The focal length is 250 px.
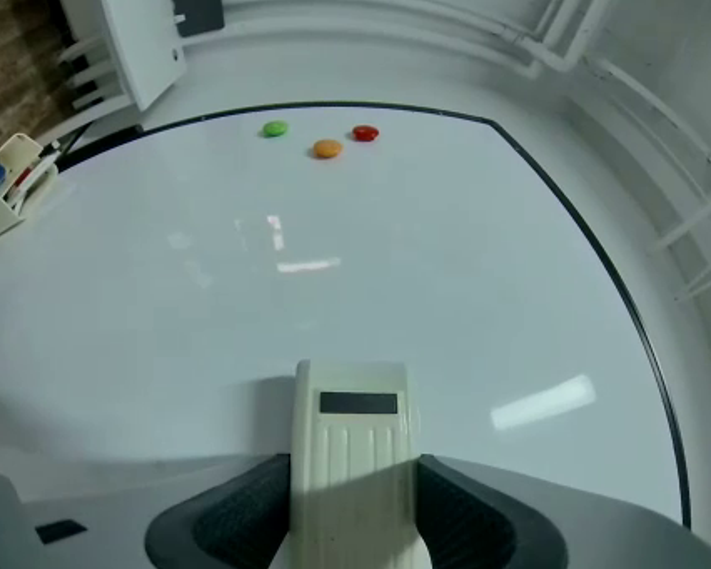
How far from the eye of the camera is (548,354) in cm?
14.1

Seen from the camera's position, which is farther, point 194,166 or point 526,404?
point 194,166

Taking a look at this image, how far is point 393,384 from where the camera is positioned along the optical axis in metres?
0.093

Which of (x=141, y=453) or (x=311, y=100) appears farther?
(x=311, y=100)

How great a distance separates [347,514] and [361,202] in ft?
0.671

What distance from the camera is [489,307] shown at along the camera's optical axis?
0.519ft

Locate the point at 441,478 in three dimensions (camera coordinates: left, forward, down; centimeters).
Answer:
(-2.8, 6.3, 6.1)

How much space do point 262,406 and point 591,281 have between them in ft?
0.955

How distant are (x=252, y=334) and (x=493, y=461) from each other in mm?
152

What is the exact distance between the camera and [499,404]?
0.121 metres

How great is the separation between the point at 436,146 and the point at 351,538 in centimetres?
35.5

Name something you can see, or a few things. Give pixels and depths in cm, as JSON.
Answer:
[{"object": "eraser", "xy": [349, 448], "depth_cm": 7.9}, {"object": "glossy whiteboard", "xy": [249, 322], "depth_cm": 13.9}]

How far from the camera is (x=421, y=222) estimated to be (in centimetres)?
19.9

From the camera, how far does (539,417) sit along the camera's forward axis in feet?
0.382

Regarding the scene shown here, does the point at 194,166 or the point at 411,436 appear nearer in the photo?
the point at 411,436

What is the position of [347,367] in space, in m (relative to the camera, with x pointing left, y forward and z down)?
(0.003, 0.095, 0.033)

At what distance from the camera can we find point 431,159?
26.2cm

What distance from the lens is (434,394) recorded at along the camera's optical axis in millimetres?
123
